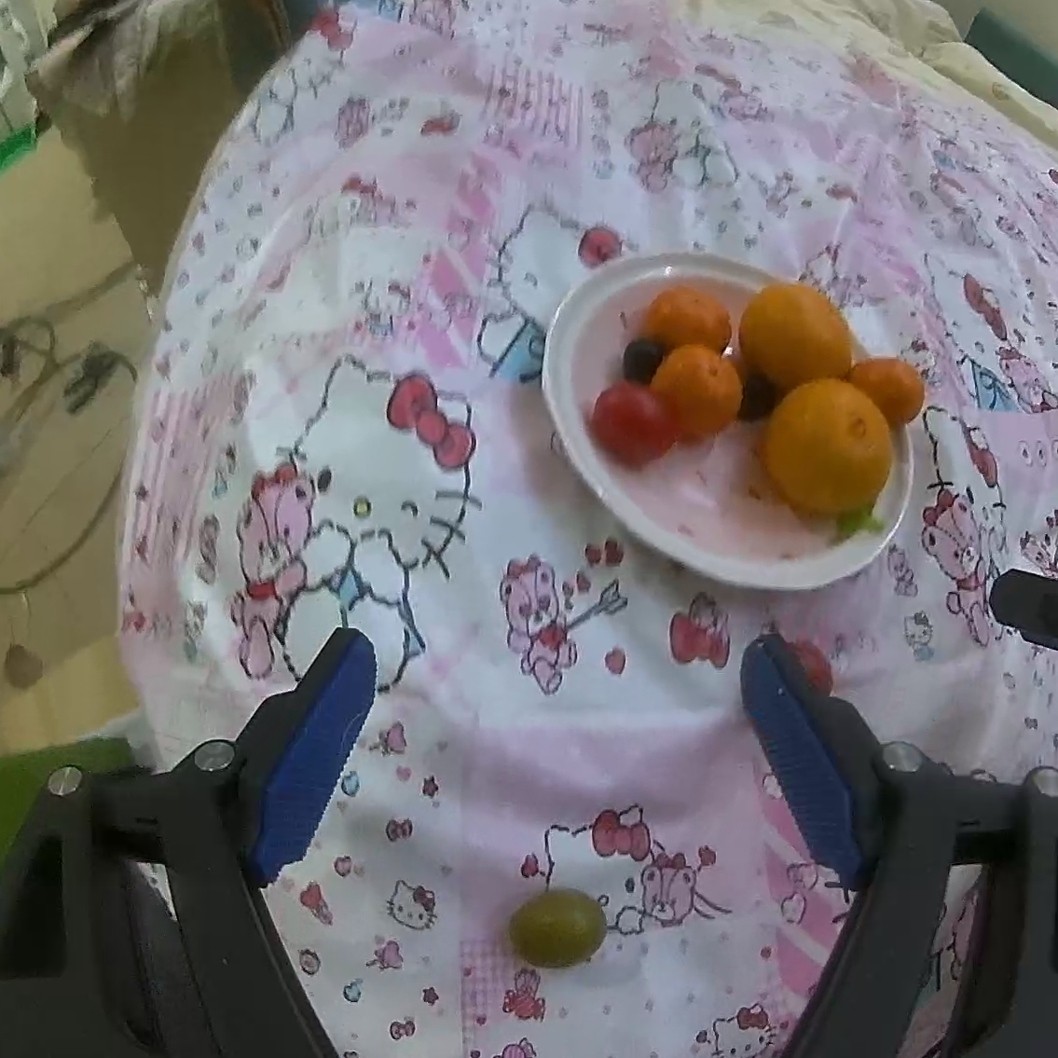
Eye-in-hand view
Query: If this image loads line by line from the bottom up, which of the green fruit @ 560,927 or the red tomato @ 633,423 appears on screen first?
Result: the green fruit
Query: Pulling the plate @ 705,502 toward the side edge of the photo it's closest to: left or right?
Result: right
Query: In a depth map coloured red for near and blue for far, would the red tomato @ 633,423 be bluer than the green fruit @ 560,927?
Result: yes
